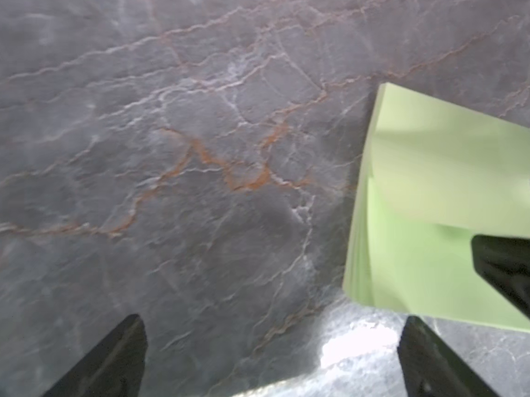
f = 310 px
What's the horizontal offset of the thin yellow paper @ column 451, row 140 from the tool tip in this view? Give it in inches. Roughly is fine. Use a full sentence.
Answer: I need to move sideways to line up with the thin yellow paper @ column 451, row 140, and the move is 3 in to the right.
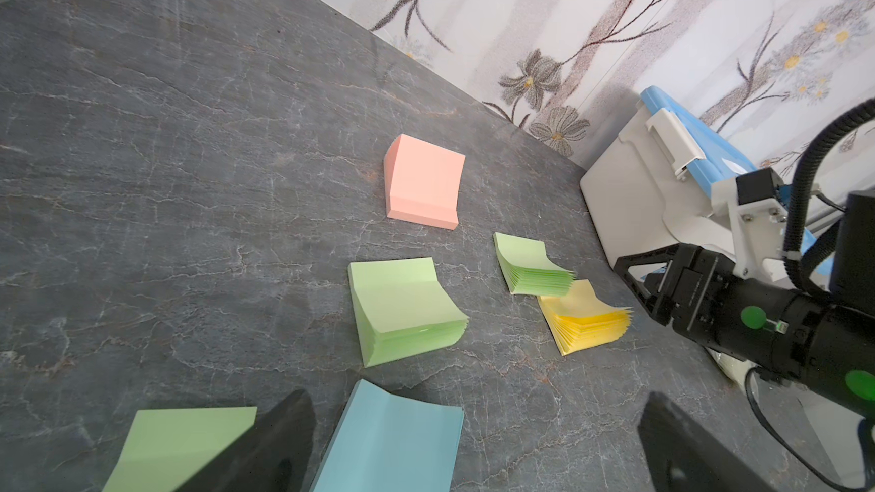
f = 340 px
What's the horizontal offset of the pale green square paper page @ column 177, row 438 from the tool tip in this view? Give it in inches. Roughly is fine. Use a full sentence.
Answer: I need to move sideways to line up with the pale green square paper page @ column 177, row 438, and the move is 6 in to the left.
